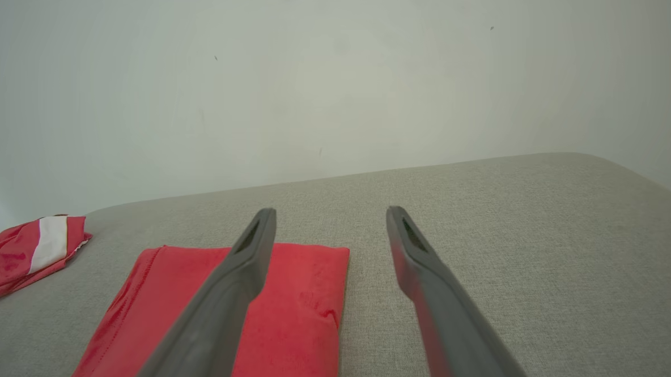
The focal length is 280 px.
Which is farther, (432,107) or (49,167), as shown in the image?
(49,167)

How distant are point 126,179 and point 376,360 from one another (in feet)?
2.836

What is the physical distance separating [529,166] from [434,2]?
0.354m

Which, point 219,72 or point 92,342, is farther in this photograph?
point 219,72

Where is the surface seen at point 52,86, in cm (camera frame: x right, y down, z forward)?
(-72.2, -26.0, 70.5)

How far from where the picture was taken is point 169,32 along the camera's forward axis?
0.619 m

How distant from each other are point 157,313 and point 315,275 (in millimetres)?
141

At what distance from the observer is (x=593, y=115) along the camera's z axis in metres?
0.560

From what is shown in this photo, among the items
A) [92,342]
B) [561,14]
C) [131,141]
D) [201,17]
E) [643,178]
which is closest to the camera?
[92,342]

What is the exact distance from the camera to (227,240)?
351 mm

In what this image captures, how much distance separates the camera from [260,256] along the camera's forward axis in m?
0.088

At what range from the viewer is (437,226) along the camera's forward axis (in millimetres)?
302

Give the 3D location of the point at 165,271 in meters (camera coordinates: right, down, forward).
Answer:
(-0.168, 0.082, 0.270)

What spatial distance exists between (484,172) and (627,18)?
0.437 m

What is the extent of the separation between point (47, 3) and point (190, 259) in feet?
2.625

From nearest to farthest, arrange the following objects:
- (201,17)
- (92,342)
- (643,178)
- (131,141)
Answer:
(92,342)
(643,178)
(201,17)
(131,141)

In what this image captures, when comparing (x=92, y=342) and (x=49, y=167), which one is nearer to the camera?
(x=92, y=342)

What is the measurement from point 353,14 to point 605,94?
531mm

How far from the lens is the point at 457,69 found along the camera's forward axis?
1.864 ft

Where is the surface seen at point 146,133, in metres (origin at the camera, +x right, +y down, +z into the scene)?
(-0.481, -0.139, 0.718)

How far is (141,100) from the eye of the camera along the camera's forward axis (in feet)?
2.252

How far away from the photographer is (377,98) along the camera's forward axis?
0.610 m

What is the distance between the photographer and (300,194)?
1.461ft
